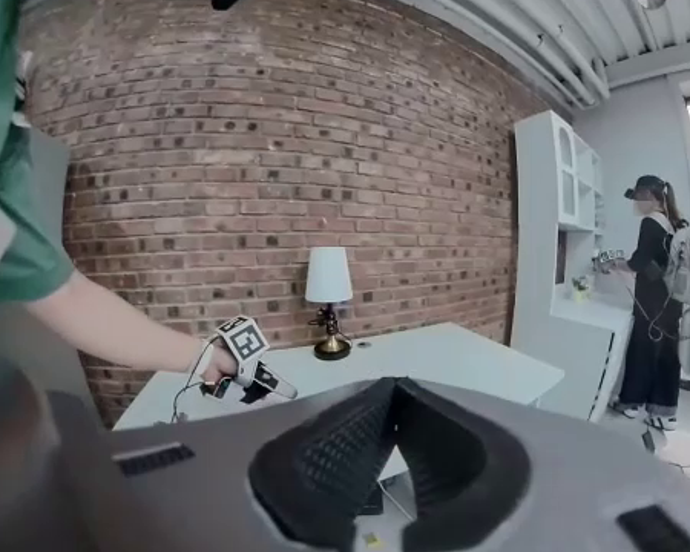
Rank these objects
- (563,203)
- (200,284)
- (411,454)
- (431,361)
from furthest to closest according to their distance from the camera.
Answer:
(563,203) → (200,284) → (431,361) → (411,454)

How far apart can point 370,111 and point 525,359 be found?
3.741ft

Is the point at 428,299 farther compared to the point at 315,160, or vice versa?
the point at 428,299

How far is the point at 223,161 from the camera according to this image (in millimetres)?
743

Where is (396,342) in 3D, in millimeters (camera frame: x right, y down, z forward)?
(196, 266, 879)

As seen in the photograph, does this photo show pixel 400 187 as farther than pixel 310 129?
Yes

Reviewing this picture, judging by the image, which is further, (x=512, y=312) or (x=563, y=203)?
(x=512, y=312)

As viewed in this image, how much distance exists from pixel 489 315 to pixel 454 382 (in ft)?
2.658

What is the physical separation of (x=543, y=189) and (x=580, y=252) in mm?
733

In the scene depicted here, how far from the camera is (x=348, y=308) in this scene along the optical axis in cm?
93.6

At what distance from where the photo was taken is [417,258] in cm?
98.9

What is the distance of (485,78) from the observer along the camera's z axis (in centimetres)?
96.3

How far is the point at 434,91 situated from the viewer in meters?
0.895

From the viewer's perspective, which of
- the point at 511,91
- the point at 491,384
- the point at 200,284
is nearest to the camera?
the point at 491,384

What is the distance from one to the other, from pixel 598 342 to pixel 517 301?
517 millimetres

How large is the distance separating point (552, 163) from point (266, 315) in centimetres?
153.0

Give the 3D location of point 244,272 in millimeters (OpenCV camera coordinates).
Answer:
(-356, -11, 816)

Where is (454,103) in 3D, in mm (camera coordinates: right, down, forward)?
(536, -915, 933)

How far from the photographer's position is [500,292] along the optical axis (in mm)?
1175

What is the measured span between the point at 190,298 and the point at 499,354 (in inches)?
43.27

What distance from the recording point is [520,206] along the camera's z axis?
1.040 metres

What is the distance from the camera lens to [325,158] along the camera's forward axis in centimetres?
83.1

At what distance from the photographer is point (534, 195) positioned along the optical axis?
0.945 m
